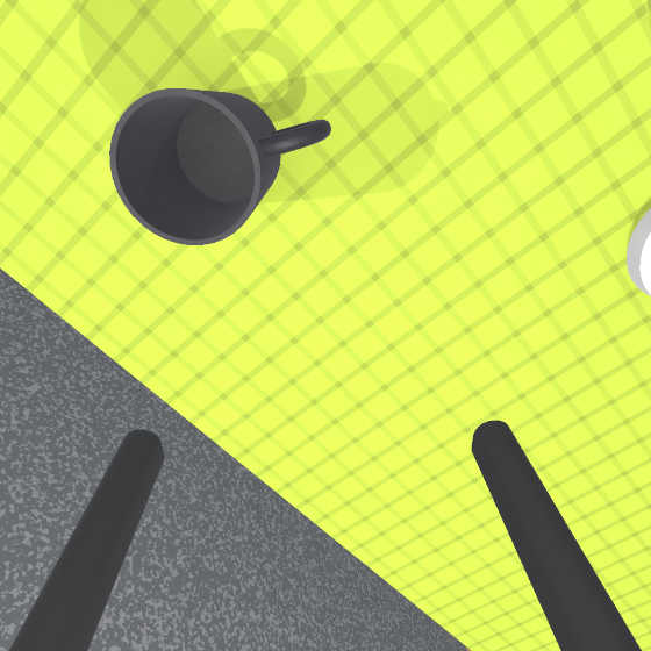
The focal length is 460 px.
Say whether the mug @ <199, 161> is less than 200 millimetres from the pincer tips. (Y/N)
N
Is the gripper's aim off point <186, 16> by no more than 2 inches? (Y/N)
N
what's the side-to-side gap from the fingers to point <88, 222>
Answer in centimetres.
Approximately 17 centimetres to the left.
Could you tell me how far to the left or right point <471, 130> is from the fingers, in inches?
Close to 4 inches to the right.
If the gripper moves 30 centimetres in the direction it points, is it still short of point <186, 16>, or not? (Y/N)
N
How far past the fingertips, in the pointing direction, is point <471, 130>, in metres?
Approximately 0.24 metres.
